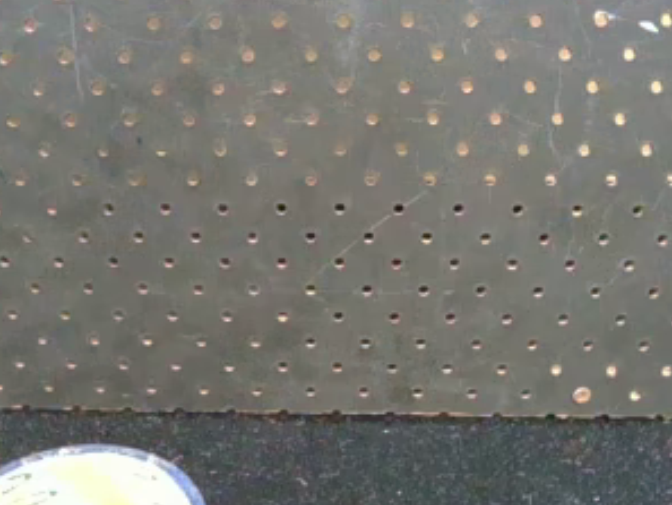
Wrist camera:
The distance from the camera to the spot at (320, 55) comes out to 31 cm.
The depth of the spot at (279, 166) is 32 cm.
The spot at (528, 118) lies at roughly 32 cm from the camera.
The spot at (385, 238) appears at a camera distance of 33 cm.
